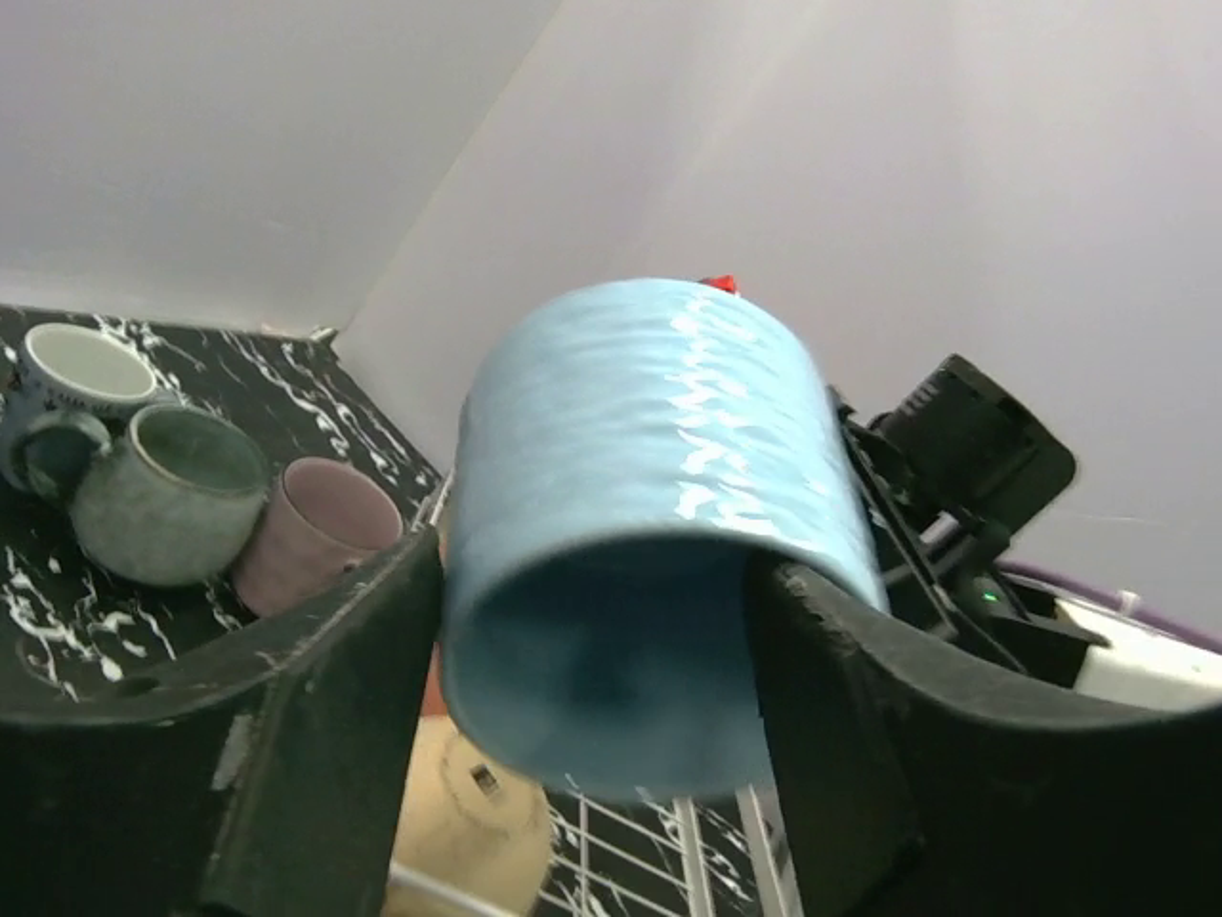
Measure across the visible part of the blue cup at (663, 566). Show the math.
Real span: about 11.4 cm
Opposite edges: (663, 279), (663, 797)
Span in the image = 797 - 279 = 518 px
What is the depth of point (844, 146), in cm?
66.6
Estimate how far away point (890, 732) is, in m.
0.075
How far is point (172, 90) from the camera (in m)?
0.575
